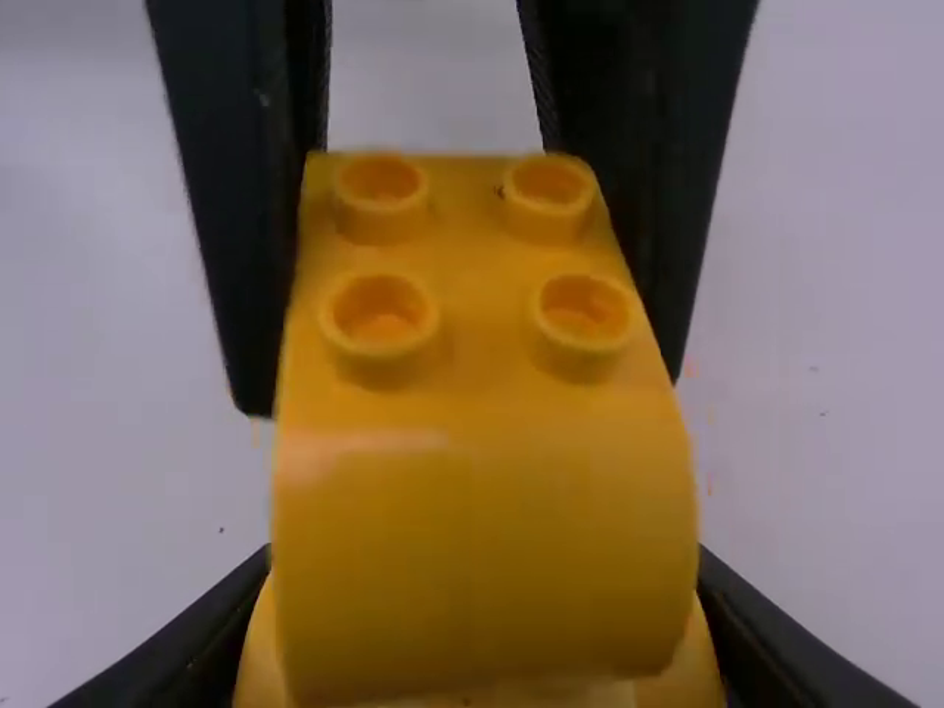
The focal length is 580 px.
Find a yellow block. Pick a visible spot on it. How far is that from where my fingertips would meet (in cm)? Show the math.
Where the fingertips would meet: at (478, 573), depth ≈ 9.5 cm
Yellow block: at (487, 547), depth ≈ 4.2 cm
Forward = object depth − fingertip depth = 4.2 − 9.5 = -5.3 cm
Right of the fingertips ≈ 0.0 cm
Down from the fingertips ≈ -2.1 cm
Total distance = √(forward² + right² + down²) = √((-5.3)² + 0.0² + (-2.1)²) = 5.7 cm
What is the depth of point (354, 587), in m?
0.042
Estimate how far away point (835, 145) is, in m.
0.178
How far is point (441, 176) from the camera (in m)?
0.061
